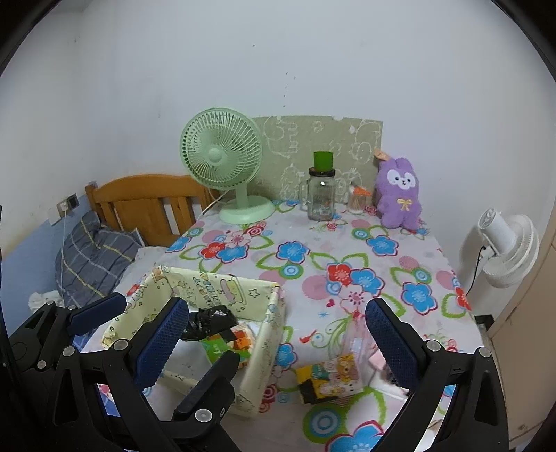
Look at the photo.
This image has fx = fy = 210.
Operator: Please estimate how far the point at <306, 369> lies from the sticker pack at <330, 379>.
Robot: 0.034 m
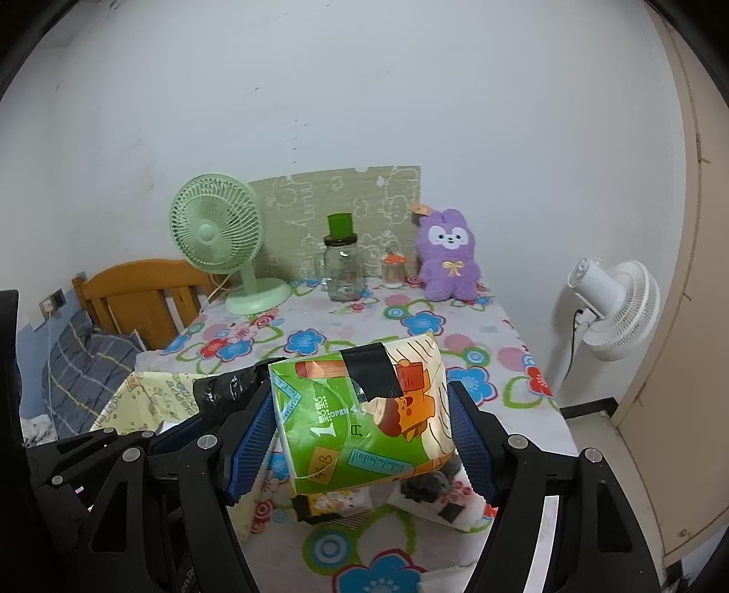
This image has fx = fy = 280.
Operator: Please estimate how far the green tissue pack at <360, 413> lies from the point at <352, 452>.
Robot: 0.015 m
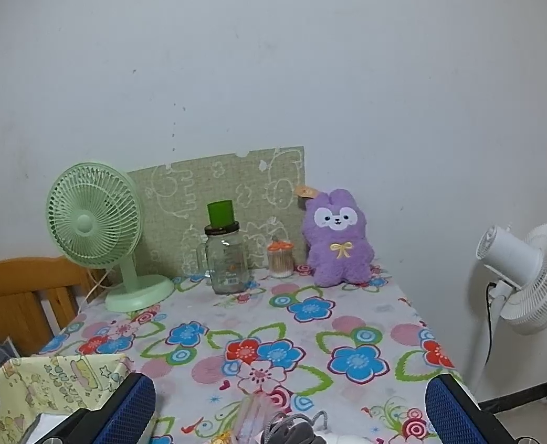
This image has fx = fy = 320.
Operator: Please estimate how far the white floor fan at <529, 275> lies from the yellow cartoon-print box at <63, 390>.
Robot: 0.895 m
